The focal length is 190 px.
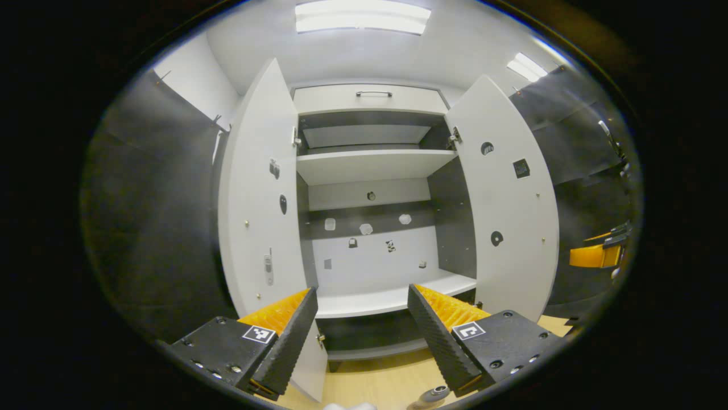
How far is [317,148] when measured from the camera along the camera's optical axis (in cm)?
67.2

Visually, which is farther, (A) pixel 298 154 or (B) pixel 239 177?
(A) pixel 298 154

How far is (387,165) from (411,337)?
2.099ft

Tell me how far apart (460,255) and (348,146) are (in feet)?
2.026

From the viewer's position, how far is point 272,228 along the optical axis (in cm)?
23.3

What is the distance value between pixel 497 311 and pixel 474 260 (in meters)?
0.197

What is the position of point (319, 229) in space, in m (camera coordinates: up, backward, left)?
(-0.090, -0.637, 0.156)

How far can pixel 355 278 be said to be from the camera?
0.622 m

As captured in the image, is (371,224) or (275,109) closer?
(275,109)

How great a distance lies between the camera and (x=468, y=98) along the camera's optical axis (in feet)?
1.127

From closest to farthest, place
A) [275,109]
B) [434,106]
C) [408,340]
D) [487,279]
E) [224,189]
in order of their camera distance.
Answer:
[224,189]
[275,109]
[487,279]
[408,340]
[434,106]

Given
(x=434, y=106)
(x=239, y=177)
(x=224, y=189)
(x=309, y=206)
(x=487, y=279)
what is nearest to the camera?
(x=224, y=189)

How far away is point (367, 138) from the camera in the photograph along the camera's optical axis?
652 millimetres

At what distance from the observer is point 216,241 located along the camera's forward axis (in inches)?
29.39

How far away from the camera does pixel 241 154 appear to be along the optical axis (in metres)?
0.152

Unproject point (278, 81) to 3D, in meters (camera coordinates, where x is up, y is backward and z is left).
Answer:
(0.267, -0.232, 0.158)

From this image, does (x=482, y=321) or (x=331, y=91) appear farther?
(x=331, y=91)

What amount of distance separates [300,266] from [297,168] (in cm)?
30.0

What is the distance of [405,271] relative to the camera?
0.649m

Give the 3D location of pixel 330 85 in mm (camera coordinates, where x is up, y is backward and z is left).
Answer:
(451, -463, 108)

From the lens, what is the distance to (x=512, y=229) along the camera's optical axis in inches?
11.50

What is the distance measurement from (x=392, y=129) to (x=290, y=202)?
1.528 feet

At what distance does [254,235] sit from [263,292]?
0.075 metres
